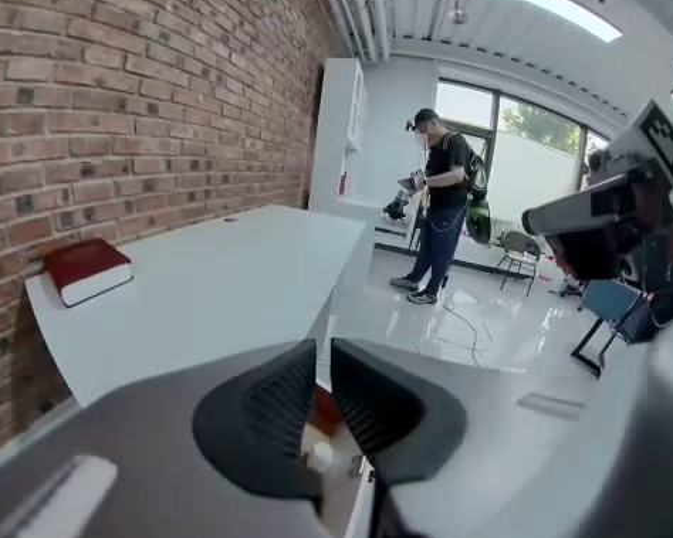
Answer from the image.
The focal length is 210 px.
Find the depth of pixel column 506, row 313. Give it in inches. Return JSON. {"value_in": 74.3}
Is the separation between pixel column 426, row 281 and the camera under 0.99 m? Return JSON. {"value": false}
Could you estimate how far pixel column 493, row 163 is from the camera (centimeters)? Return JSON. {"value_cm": 262.3}
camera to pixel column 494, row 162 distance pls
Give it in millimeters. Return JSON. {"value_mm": 2609}
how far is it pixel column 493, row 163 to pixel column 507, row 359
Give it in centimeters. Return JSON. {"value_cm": 283.6}
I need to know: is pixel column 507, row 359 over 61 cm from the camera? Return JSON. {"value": true}
